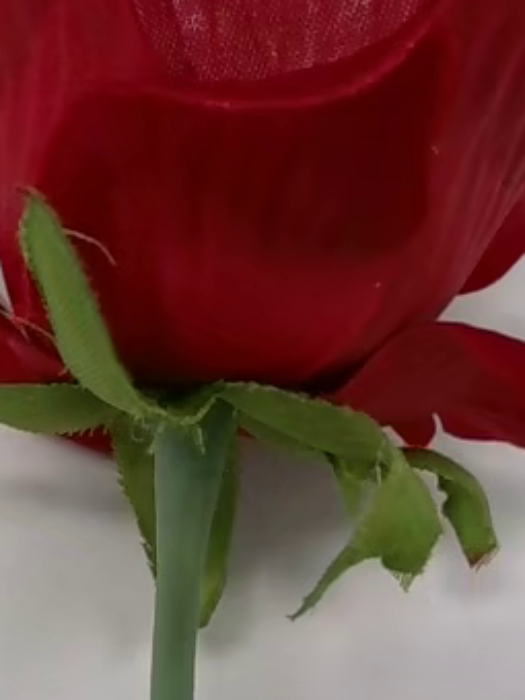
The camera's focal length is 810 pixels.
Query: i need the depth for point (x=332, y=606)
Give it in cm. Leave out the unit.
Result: 12.8
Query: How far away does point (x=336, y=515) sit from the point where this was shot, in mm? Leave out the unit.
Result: 131
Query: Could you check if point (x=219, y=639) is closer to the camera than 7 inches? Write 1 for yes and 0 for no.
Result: 1
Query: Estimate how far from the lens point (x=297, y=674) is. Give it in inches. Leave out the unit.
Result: 4.9
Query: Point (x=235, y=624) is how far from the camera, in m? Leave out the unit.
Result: 0.124
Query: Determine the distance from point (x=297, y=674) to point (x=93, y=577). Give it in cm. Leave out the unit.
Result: 3.5
